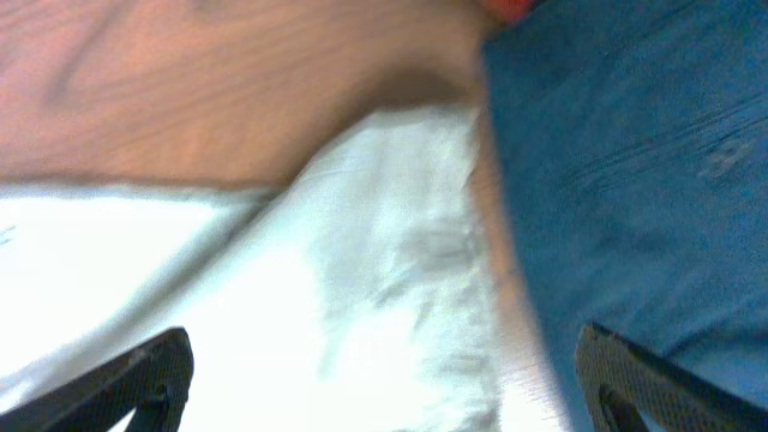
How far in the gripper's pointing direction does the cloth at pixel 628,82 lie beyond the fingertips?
13.7 centimeters
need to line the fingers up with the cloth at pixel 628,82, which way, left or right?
right
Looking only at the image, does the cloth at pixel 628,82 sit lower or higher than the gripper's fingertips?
higher
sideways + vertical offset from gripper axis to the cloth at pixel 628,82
right: 12.6 centimeters, up: 5.1 centimeters
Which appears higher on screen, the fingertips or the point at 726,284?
the point at 726,284
